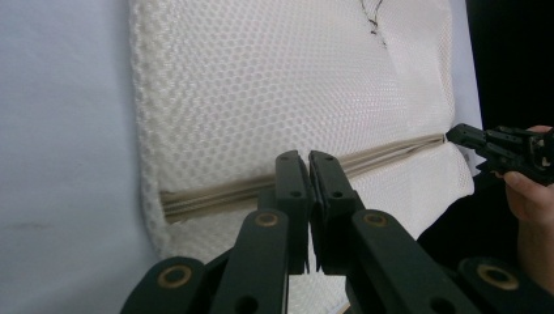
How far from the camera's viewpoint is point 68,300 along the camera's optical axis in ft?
0.30

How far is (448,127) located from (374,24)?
7.88 inches

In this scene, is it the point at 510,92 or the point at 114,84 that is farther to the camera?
the point at 510,92

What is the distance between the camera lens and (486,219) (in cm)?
45.2

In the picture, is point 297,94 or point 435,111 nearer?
point 297,94

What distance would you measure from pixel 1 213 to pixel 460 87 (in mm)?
523

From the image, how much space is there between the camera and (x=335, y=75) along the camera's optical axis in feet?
0.64

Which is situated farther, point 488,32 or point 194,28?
point 488,32

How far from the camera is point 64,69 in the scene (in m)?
0.09

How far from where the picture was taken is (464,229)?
46.7 centimetres

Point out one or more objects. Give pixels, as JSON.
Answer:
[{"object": "zipper band", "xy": [261, 187]}]

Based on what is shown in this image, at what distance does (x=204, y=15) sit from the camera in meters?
0.13

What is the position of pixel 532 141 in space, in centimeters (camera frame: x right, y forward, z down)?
(32.0, 35.2, -1.9)

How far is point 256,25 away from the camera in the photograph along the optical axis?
0.15 m

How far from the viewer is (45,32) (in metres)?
0.09

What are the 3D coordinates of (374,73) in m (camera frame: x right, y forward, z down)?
(0.081, 0.235, -0.069)

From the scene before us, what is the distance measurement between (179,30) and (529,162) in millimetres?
419

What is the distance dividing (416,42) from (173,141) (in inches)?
11.64
